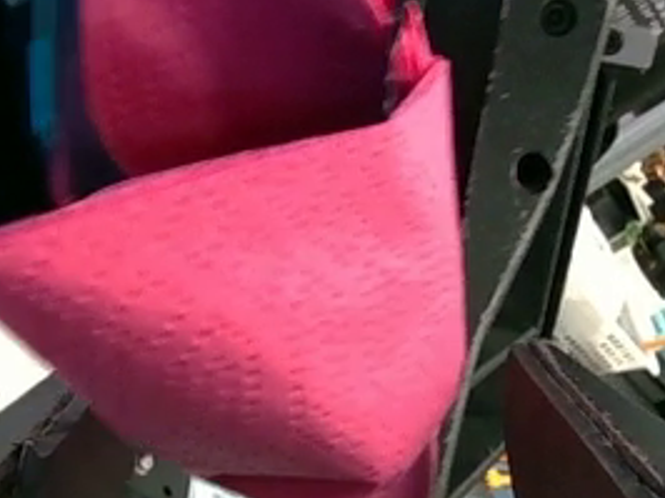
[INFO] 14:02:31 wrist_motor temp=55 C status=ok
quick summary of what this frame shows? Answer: A close-up of a folded, bright pink textured sheet against black gripper parts, with a blurry, cluttered background on the right.
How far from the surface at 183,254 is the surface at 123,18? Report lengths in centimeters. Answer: 2 centimeters
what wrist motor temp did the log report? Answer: 55 C
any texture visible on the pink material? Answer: Yes, it's covered in rows of small dimples or dashes.
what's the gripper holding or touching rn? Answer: a pink cloth or paper-like sheet
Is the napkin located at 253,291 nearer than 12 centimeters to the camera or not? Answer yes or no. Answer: yes
